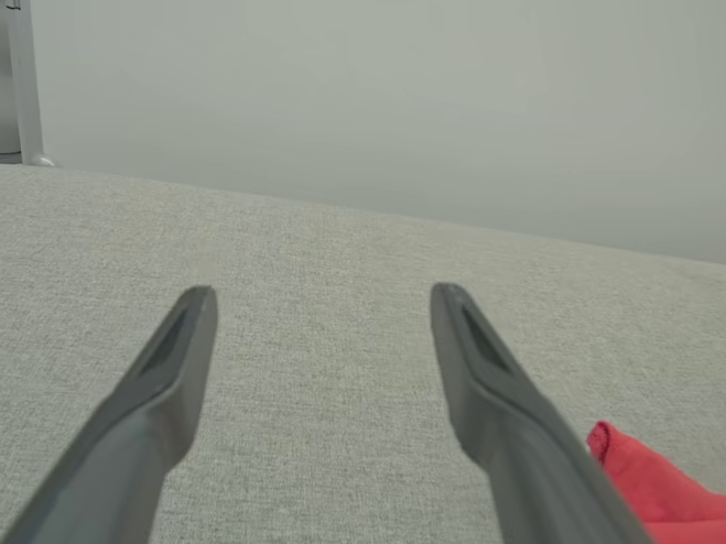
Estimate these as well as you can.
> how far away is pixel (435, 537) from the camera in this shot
Pixel (435, 537) sits about 8.3 inches away.
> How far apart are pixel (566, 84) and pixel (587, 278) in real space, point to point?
approx 10.3 inches
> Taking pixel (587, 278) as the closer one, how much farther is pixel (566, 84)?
About 6.5 inches further away.
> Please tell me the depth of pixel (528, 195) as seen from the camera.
Close to 25.2 inches.
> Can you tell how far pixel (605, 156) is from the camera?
I'd say 24.5 inches.
